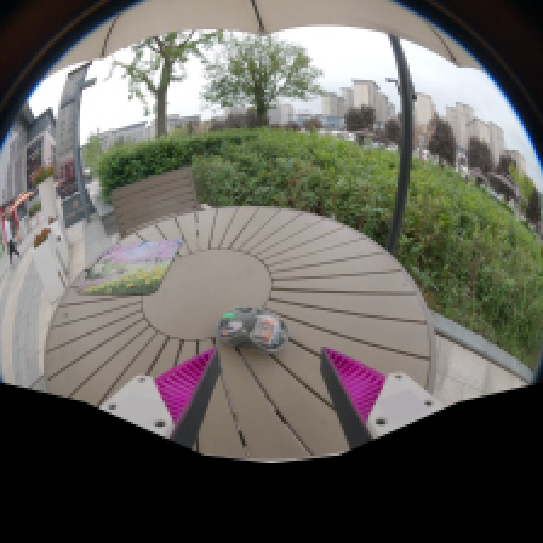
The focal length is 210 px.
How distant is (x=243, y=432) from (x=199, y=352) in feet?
0.421

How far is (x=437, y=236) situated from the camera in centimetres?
123.7

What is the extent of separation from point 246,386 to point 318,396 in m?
0.089

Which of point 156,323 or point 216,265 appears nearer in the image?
point 156,323

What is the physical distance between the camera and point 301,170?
1.976m

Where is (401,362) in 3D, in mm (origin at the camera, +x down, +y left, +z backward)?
(129, -183, -237)

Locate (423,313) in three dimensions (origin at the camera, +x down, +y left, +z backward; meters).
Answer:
(0.078, -0.273, -0.305)

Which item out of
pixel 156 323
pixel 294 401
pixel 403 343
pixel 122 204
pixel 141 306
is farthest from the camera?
pixel 122 204

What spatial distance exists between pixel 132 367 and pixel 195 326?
0.408ft

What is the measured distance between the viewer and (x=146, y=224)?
3.276 feet

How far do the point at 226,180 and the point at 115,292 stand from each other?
2.429 metres

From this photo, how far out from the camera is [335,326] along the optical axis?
0.992ft

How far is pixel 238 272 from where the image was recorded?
41.1cm

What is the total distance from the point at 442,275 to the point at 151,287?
1815 mm

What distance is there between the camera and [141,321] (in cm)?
30.6

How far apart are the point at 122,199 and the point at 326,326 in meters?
1.170

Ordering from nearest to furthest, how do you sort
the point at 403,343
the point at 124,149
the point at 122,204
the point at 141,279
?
the point at 403,343 < the point at 141,279 < the point at 122,204 < the point at 124,149

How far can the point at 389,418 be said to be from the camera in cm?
6.2

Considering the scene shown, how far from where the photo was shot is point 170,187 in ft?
3.430

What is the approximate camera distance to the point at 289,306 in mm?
337

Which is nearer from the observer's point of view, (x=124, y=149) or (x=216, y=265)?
(x=216, y=265)

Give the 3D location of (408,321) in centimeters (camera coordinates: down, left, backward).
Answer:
(8.5, -23.0, -29.6)
